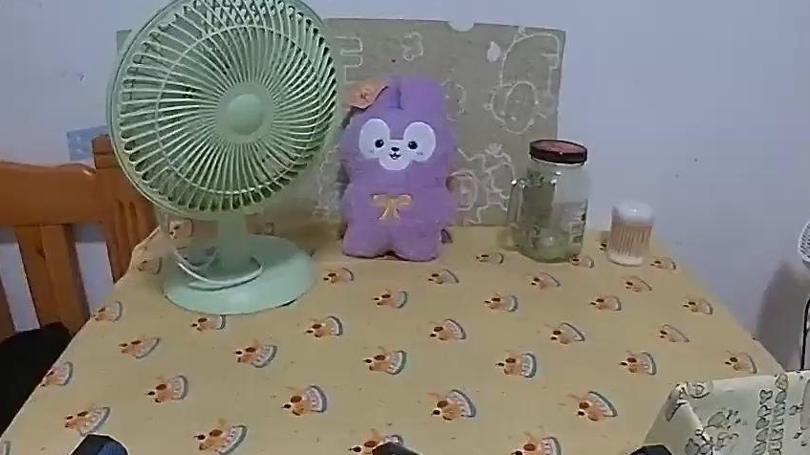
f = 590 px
Name the side of the green fan where the purple plush isn't, left or right.
left
Which direction, right or left in the image, do you nudge the purple plush to move it farther from the green fan?
right
If I tell someone to run a cable straight from the camera to one object, which needs less cable, the purple plush or the green fan?
the green fan
Does dragging the small container @ column 548, row 202 rightward take it away from the middle of the image?
yes
